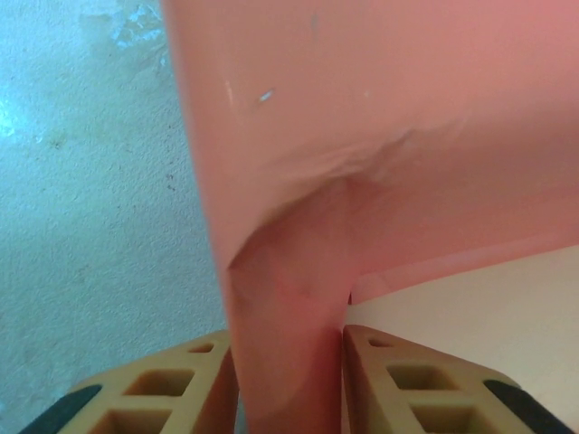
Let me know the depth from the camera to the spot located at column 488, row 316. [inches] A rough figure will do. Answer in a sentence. The z-distance from the camera to the spot located at column 488, row 316 is 4 inches.
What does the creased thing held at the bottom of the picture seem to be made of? It looks like thin, smooth paper or plastic film.
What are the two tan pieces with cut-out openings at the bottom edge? The gripper's fingers.
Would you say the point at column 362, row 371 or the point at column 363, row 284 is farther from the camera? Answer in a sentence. Comparing how far the point at column 362, row 371 and the point at column 363, row 284 are from the camera, the farther is the point at column 363, row 284.
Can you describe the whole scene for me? A gripper with two tan fingers is closed around part of a reddish-pink, creased sheet. The sheet lies over a pale, flat area on the right, and a bluish, slightly shiny surface fills the left side.
